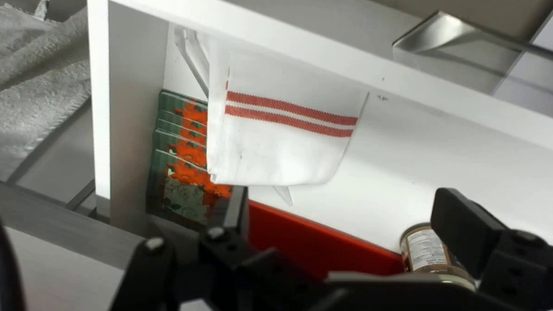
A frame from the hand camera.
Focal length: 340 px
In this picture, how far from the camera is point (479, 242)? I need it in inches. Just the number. 5.0
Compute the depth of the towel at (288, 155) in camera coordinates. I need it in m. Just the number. 0.383
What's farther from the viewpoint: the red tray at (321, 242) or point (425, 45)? red tray at (321, 242)
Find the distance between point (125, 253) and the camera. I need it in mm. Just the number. 312
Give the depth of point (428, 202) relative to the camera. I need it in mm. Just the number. 415
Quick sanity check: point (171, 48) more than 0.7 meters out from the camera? no
